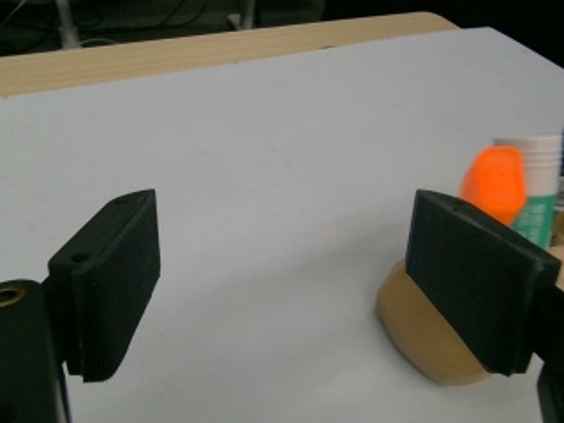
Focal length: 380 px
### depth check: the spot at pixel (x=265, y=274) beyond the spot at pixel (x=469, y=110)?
nope

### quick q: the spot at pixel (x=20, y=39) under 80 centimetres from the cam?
nope

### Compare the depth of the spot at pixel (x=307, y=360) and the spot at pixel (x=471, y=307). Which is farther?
the spot at pixel (x=307, y=360)

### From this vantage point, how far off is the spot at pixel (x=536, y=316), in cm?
7.6 centimetres

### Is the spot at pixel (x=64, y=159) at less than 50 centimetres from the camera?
yep

